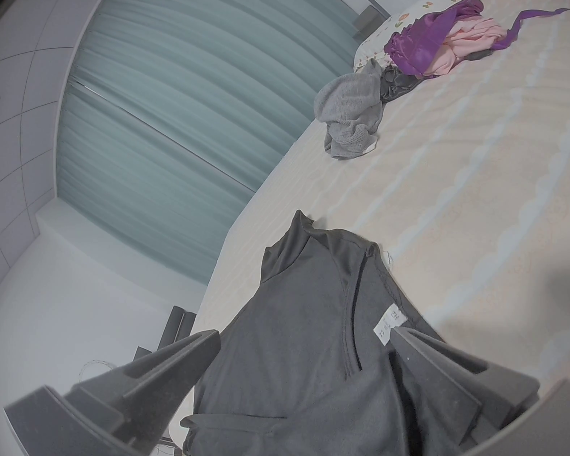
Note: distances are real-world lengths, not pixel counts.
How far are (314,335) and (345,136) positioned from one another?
32.9 cm

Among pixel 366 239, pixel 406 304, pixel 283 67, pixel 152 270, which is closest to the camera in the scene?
pixel 406 304

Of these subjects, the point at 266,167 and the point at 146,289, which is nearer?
the point at 266,167

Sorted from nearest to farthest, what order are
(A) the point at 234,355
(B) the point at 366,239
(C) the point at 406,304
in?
1. (C) the point at 406,304
2. (B) the point at 366,239
3. (A) the point at 234,355

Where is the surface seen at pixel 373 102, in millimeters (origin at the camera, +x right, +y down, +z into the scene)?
(187, -278, 342)

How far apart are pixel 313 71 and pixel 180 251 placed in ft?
7.633

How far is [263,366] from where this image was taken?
234 mm

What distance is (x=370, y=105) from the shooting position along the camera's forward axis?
34.2 cm

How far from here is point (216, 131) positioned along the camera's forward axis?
1.414 m

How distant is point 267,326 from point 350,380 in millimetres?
187

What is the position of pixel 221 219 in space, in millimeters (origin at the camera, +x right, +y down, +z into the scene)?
(-656, -89, 1898)

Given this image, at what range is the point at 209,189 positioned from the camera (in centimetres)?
171.4

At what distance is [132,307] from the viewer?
5.783ft

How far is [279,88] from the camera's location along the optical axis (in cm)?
123.5

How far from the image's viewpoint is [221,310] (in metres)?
0.569

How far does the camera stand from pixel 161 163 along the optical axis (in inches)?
61.18

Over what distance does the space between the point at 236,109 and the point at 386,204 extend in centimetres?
151.7

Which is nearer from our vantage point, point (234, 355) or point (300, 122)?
point (234, 355)

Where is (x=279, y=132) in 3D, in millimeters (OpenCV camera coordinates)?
(-50, -764, 1425)

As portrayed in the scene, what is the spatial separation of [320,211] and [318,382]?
0.277 meters

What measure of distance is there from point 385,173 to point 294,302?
230 millimetres

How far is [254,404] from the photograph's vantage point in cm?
19.4
